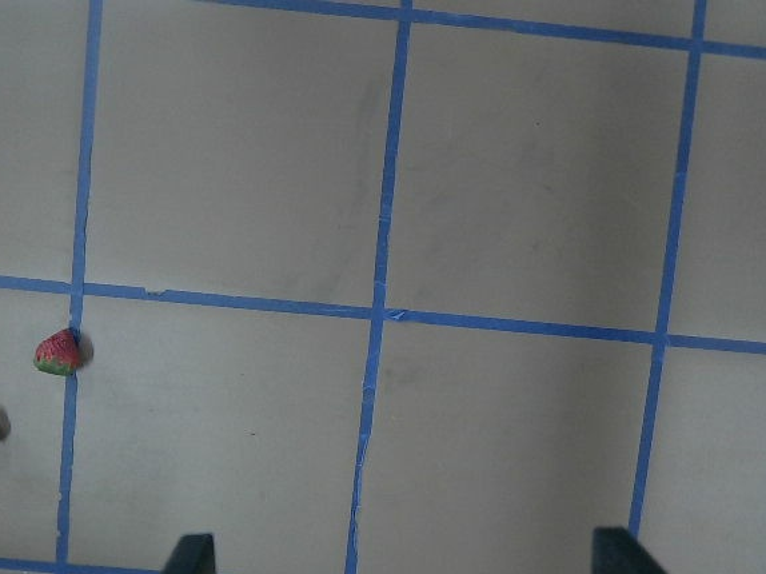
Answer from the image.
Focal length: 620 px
The distance from the fingertips to the strawberry at [55, 357] is 395 mm.
From the fingertips, the distance to the blue tape at [639, 503] comes to 441 mm.
